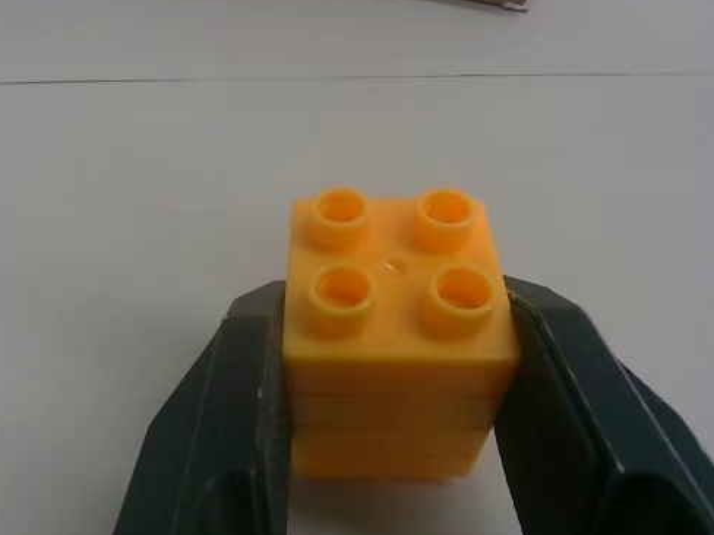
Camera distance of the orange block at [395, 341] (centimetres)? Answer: 7.5 centimetres
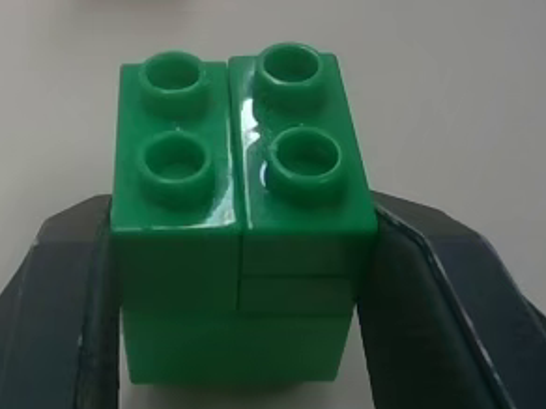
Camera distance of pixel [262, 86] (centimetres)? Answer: 9.8 centimetres
